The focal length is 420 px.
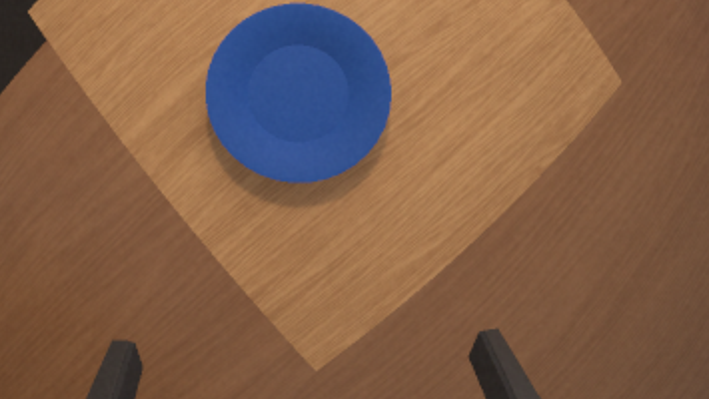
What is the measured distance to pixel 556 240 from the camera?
0.363 m

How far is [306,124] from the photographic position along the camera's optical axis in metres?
0.320

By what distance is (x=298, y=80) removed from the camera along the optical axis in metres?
0.318

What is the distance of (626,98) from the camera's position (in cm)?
37.2

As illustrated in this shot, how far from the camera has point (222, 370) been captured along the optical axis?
322 mm

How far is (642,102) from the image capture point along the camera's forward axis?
1.234 ft

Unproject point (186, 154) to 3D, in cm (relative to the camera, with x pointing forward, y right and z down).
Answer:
(31.1, -13.1, -3.6)

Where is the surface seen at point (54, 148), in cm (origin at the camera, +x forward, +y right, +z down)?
(29.3, -25.2, -4.5)

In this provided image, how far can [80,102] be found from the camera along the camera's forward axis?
29.5 centimetres

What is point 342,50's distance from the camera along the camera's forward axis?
31.8 centimetres
